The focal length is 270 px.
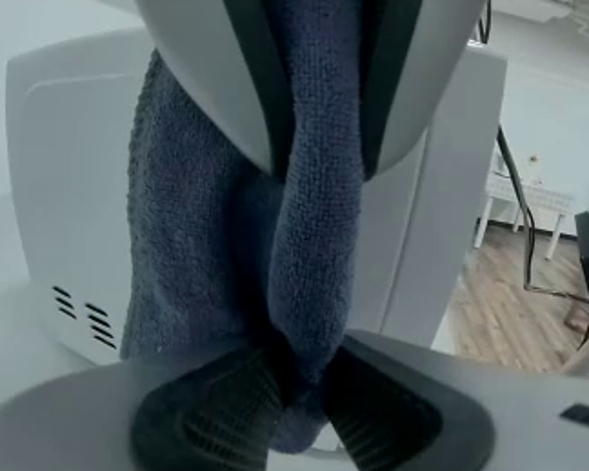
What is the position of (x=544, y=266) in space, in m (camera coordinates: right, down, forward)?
(2.551, 0.392, 2.230)

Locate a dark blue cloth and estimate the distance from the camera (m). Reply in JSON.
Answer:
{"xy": [315, 159], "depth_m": 0.074}

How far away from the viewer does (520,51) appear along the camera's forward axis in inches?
97.03

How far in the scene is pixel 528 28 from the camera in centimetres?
231.5

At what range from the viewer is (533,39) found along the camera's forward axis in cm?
233.9

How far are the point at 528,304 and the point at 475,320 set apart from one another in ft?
2.017

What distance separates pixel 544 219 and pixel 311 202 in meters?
4.532

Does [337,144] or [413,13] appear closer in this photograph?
[413,13]

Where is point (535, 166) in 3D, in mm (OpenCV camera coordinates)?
(3184, -829, 2816)

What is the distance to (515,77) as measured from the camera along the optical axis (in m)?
2.597

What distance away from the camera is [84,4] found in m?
0.544

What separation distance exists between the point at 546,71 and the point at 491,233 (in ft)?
7.732

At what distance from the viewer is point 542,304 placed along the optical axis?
5.279 feet

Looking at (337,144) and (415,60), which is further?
(337,144)

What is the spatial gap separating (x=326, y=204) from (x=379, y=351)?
5.4cm

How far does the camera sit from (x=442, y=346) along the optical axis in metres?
1.265

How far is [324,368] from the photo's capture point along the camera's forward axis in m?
0.100

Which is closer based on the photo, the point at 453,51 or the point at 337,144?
the point at 453,51
